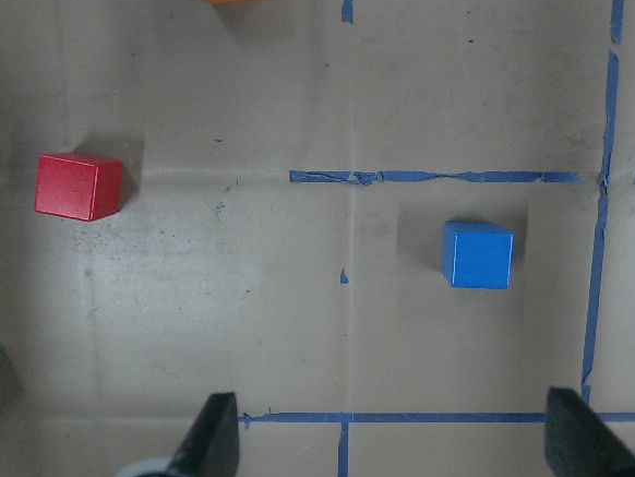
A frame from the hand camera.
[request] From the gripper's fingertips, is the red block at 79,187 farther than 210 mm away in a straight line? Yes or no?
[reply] yes
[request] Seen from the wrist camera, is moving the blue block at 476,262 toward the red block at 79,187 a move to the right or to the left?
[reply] left
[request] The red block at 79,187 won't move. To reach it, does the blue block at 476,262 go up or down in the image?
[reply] up
